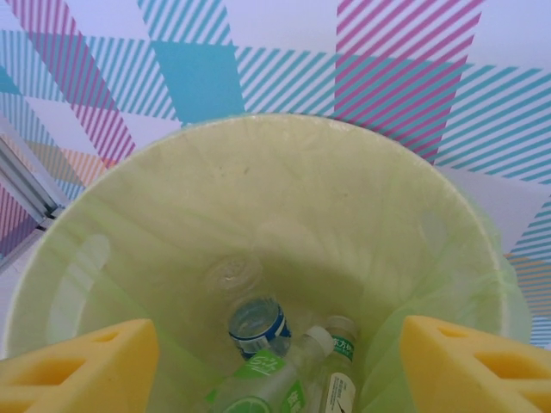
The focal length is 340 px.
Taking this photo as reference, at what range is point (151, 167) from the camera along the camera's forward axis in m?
0.28

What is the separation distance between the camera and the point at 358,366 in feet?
1.24

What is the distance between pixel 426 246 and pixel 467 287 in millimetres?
58

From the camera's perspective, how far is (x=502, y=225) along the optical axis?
300mm

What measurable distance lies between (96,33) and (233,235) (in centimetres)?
24.2

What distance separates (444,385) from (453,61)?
0.725 ft

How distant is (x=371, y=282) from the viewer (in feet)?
1.07

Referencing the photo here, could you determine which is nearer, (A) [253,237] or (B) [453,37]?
(B) [453,37]

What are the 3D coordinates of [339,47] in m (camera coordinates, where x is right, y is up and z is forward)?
(0.050, 0.117, 0.247)

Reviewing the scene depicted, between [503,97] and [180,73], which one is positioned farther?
[180,73]

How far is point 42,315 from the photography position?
0.674 ft

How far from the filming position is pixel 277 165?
0.979 ft

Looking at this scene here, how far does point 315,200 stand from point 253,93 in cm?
11.2

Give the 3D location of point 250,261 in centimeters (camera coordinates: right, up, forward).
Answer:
(-2.4, -6.0, 37.9)

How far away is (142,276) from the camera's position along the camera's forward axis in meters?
0.30

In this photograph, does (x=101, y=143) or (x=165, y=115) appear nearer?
(x=165, y=115)

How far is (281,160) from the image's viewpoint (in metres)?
0.29

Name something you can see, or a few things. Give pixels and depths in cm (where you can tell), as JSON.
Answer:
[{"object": "plastic bottles", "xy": [255, 328]}, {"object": "bin", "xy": [284, 189], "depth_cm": 31.6}]
